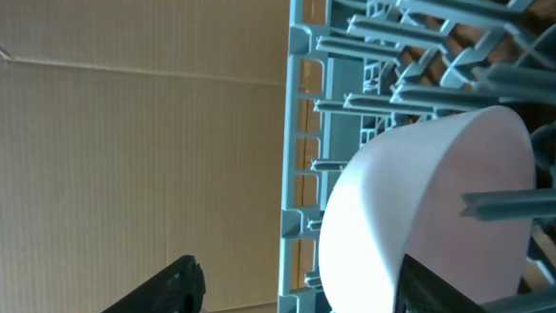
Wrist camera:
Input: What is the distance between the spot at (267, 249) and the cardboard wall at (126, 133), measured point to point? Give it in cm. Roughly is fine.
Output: 29 cm
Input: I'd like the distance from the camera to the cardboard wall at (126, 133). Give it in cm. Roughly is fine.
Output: 45 cm
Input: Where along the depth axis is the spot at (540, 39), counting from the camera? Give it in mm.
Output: 160 mm
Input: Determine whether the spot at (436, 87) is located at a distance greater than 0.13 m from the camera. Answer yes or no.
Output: yes
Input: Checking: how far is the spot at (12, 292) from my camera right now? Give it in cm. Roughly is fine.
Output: 43 cm
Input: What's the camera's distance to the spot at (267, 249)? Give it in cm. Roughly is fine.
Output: 53 cm
